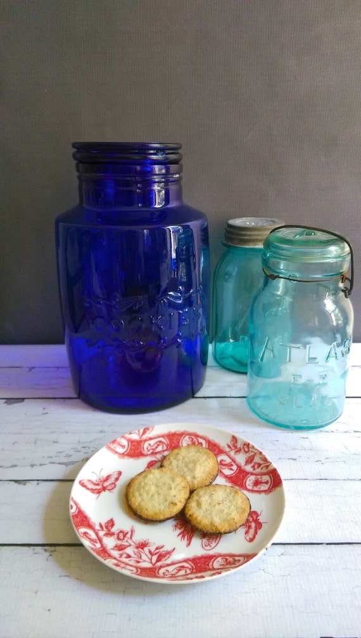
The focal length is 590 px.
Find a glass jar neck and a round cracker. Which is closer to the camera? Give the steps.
Glass jar neck: pixel (128, 176), depth ≈ 59.2 cm
Round cracker: pixel (217, 509), depth ≈ 51.3 cm
Compare the depths: 51.3 < 59.2
Answer: round cracker
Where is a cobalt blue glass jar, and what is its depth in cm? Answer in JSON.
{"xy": [134, 278], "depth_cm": 60.6}
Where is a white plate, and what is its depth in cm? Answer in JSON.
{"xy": [173, 534], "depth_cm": 50.7}
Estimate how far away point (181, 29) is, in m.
0.68
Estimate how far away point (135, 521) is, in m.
0.52
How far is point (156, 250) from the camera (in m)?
0.60
